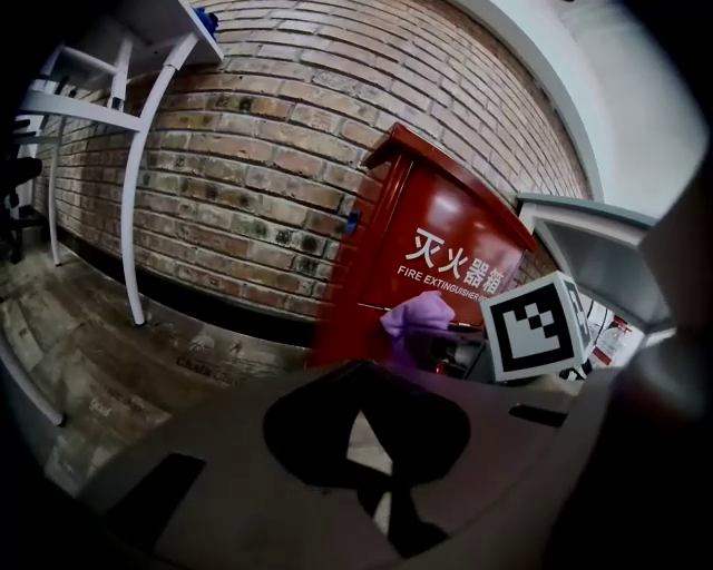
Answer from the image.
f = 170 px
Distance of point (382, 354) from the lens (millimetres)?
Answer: 274 mm
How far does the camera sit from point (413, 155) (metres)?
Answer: 0.154 m
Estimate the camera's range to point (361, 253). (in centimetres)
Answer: 19.6 cm
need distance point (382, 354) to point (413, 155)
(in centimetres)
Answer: 29.1 cm
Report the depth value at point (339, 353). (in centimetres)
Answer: 25.4 cm
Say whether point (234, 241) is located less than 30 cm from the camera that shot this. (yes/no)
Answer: no
